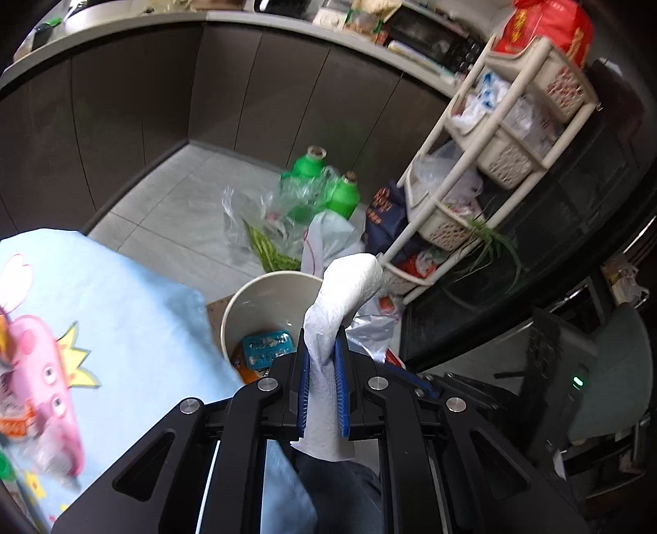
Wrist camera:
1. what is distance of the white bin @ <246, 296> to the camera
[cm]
approximately 33.5 cm
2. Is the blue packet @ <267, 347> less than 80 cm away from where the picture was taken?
yes
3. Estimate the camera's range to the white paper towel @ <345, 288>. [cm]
approximately 12.8 cm
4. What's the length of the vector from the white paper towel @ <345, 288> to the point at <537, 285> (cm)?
approximately 56.8 cm
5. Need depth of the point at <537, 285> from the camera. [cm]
approximately 42.4 cm
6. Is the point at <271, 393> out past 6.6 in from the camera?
no
